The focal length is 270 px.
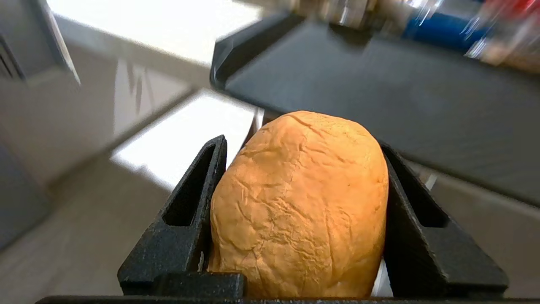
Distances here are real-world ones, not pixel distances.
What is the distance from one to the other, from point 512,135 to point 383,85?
15.1cm

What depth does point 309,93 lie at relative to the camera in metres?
0.31

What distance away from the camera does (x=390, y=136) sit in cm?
27.3

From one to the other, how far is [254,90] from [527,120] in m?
0.33

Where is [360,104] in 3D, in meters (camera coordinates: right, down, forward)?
(0.101, -0.054, 0.307)

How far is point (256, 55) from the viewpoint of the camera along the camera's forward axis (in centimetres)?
36.8

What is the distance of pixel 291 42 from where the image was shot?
1.341ft

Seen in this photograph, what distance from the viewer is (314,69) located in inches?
14.02

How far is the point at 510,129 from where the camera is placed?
30.7cm

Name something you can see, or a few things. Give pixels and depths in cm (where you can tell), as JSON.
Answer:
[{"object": "black tray", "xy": [379, 97], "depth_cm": 32.4}, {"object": "tan potato", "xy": [298, 203]}]

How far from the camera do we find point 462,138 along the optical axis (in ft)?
0.93

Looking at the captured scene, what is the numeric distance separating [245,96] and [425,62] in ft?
0.98

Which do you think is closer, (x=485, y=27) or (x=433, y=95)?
(x=433, y=95)

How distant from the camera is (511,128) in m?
0.31

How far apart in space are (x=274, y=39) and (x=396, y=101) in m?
0.20

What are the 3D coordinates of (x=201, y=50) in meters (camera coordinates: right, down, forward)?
(-0.087, -0.129, 0.345)

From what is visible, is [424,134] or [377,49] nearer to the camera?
[424,134]
